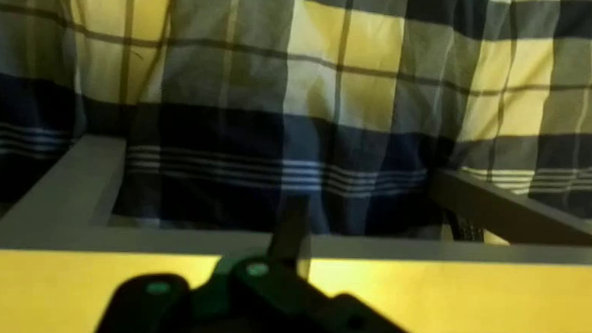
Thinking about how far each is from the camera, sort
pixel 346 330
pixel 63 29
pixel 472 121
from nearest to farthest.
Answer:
pixel 346 330 → pixel 63 29 → pixel 472 121

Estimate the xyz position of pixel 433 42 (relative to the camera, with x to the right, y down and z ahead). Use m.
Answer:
(0.191, -0.173, 0.753)

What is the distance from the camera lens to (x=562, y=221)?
1.864 feet

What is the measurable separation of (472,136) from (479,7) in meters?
0.19

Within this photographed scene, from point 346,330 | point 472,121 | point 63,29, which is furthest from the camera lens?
point 472,121

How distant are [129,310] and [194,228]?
637mm

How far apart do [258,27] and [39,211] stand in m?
0.39

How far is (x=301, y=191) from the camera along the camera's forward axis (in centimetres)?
74.1

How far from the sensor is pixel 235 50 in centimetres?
69.6

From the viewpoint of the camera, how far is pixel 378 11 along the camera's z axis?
733mm

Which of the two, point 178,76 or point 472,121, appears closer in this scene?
point 178,76

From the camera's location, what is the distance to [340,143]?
74.3 centimetres

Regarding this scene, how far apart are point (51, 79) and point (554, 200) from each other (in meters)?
0.76

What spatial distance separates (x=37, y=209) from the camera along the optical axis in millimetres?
399

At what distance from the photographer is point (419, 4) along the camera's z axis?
742 mm

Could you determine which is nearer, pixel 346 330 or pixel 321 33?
pixel 346 330

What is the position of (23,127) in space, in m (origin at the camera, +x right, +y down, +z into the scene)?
(-0.322, -0.047, 0.700)

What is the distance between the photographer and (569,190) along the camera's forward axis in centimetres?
89.0

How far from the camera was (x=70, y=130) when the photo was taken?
2.343 ft

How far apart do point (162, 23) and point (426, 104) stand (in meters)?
0.36

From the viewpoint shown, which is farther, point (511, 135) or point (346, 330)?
point (511, 135)

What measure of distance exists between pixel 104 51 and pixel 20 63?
0.319ft

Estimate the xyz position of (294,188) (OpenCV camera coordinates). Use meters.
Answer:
(-0.001, 0.029, 0.738)
